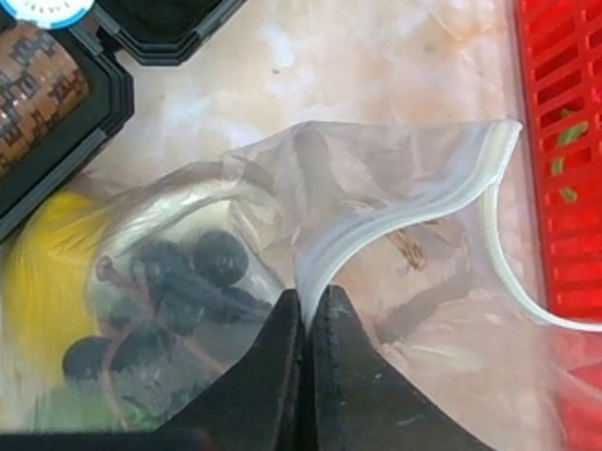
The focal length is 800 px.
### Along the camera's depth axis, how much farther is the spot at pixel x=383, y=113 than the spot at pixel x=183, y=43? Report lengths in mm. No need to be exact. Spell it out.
one hundred sixteen millimetres

